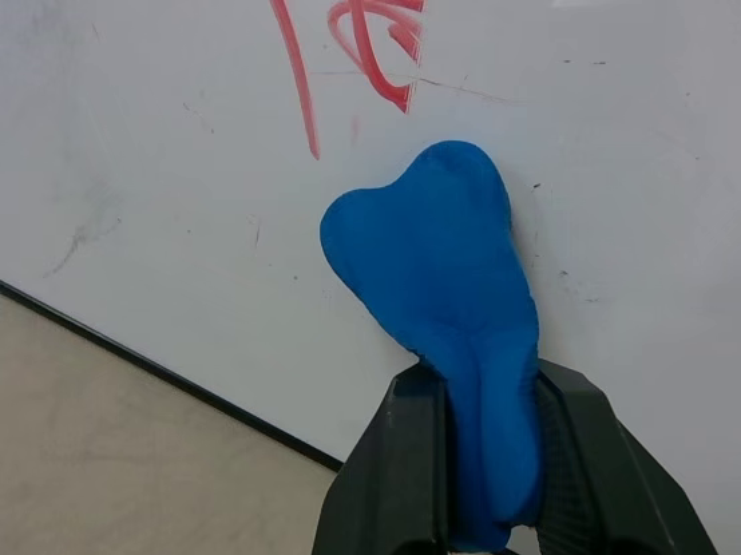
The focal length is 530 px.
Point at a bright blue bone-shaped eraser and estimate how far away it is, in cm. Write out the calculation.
Position in the image: (420, 246)
Edges: (397, 180), (538, 500)
Span in pixels = √((538 - 397)² + (500 - 180)²) = 350 px
Real span ≈ 6.1 cm
Distance = focal length × real span / span in pixels = 530 × 6.1 / 350 = 9.2 cm
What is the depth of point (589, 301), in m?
0.107
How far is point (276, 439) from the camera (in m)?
0.148
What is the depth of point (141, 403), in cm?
14.8
